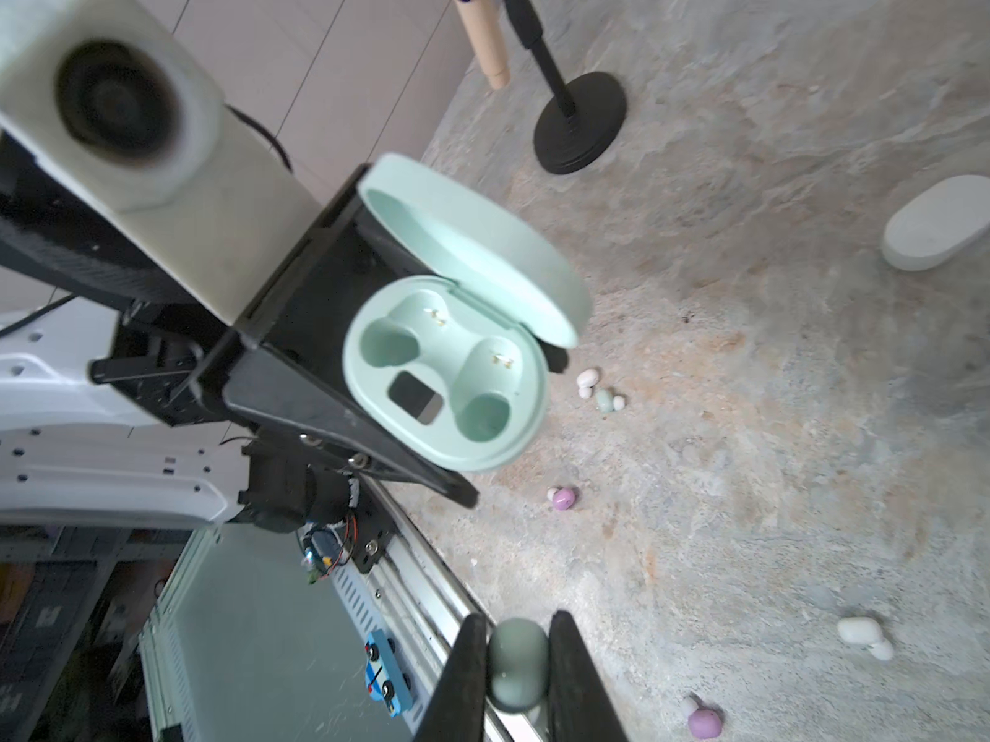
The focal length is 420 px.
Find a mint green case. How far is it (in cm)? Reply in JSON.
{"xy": [450, 328], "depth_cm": 11.9}
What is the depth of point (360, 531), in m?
0.525
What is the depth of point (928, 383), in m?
0.273
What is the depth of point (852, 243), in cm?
31.5
